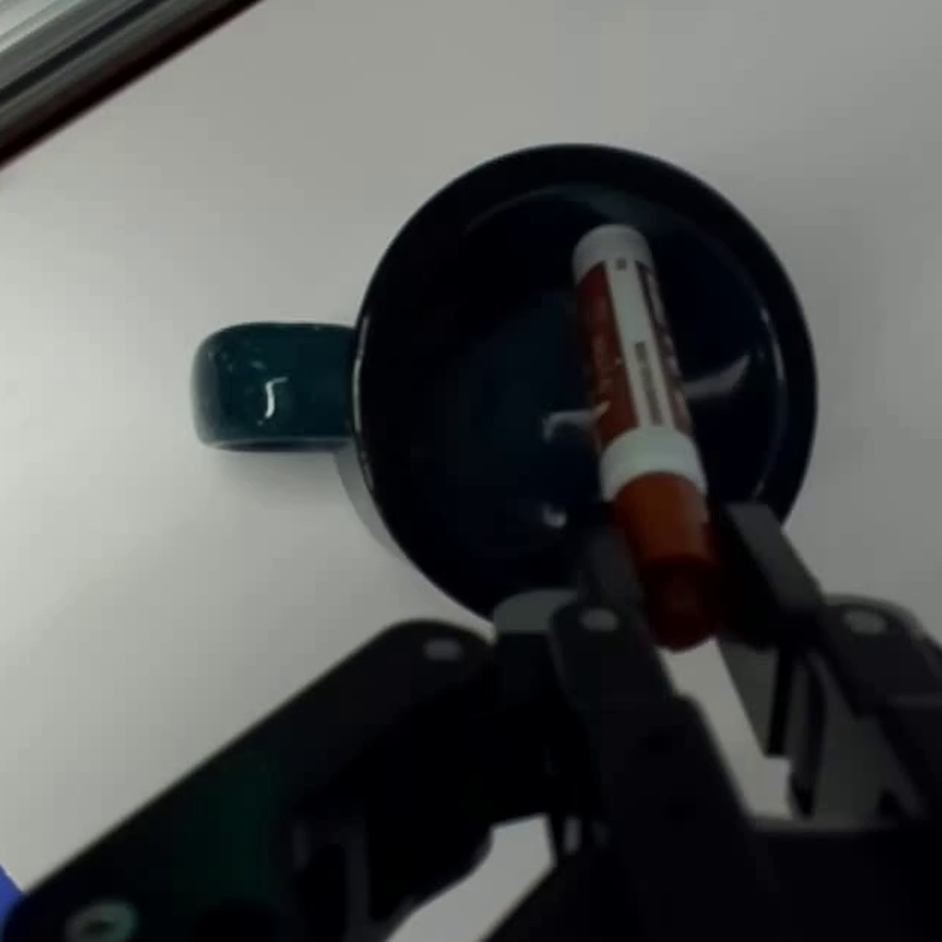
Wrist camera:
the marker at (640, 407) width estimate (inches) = 0.6
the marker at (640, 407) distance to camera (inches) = 7.5
